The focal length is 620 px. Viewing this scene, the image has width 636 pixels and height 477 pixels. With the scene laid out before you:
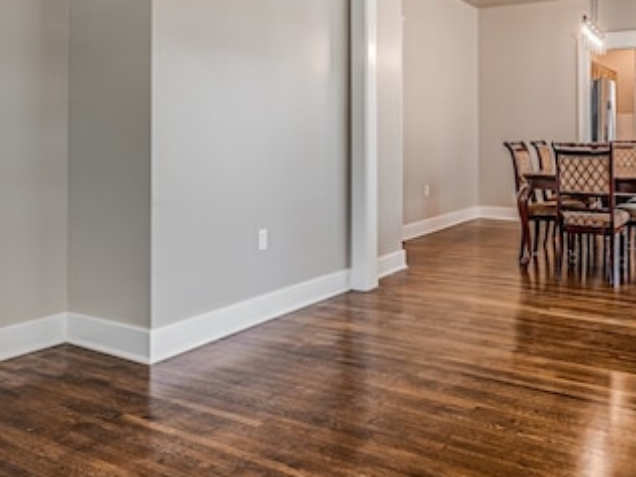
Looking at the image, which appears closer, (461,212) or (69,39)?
(69,39)

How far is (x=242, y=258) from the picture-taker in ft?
11.8

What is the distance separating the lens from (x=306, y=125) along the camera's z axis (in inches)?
156

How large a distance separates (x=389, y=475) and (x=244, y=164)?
6.69 feet

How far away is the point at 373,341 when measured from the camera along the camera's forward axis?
3286 millimetres

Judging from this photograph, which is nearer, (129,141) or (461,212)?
(129,141)

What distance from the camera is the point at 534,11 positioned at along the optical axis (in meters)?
7.07

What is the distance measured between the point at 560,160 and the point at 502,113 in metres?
3.44

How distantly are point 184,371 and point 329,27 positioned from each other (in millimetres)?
2329

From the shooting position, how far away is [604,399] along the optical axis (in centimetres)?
237

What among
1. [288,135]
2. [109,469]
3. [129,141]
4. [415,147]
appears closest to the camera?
[109,469]

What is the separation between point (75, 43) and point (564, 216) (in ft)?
11.2

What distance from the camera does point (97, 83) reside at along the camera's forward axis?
10.8ft

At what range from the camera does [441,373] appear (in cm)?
278

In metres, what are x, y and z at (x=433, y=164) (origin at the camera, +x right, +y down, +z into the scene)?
(1.33, -0.86, 6.88)

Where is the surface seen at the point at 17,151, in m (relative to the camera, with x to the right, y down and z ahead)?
(-1.43, -0.45, 3.32)

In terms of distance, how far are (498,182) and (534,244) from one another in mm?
2455

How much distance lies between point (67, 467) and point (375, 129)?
110 inches

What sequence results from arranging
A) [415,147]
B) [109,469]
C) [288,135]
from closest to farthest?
1. [109,469]
2. [288,135]
3. [415,147]

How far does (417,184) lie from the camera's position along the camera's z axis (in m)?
6.65

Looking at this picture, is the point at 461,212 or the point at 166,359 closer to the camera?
the point at 166,359

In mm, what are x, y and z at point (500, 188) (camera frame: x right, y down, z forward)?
(2359, -649, 7673)

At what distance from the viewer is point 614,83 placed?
8.40 metres
